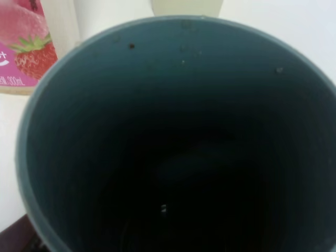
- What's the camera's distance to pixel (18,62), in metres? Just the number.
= 0.236
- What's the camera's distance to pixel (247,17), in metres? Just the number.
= 0.361
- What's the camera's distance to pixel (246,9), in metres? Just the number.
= 0.369
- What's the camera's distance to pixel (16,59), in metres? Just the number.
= 0.234
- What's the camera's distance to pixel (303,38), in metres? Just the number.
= 0.343
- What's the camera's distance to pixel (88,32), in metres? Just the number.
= 0.332
